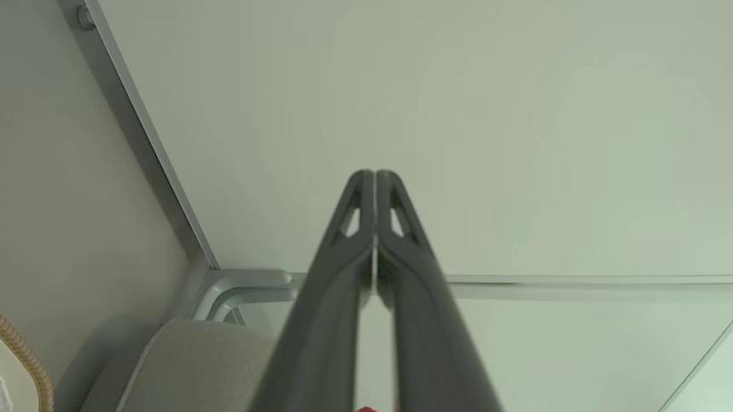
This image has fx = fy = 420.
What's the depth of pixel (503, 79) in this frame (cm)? roughly 57.5 centimetres
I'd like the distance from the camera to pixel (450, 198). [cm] roughly 73.8 centimetres
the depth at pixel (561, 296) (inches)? roughly 35.5 inches
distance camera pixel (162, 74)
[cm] roughly 60.5 centimetres
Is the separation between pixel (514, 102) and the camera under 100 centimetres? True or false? true
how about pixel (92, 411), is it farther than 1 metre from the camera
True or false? false
